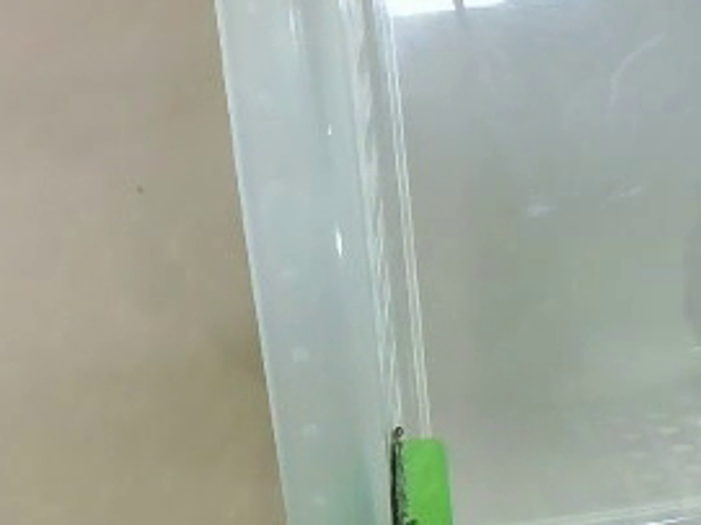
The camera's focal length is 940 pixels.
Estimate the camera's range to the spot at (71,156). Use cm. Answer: 20.1 cm
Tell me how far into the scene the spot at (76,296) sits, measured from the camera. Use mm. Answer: 210 mm
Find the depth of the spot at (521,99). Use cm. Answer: 18.6 cm
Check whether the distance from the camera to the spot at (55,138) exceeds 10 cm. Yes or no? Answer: yes
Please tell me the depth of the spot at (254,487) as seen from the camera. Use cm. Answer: 22.1 cm
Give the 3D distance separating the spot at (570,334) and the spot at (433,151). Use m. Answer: 0.051 m
